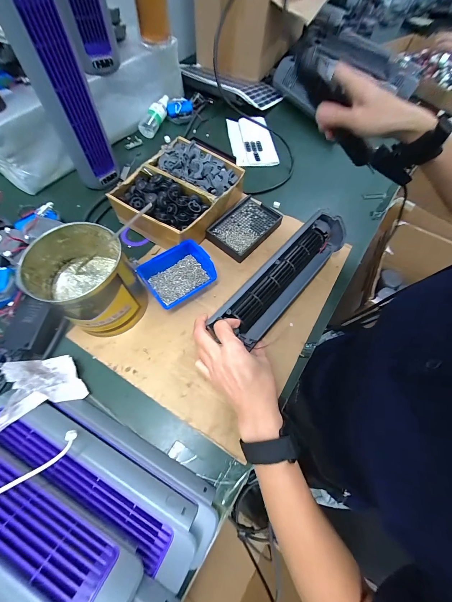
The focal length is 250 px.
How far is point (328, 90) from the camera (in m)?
0.36
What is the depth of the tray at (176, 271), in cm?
42.2
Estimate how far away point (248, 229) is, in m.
0.49
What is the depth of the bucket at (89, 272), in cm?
35.8
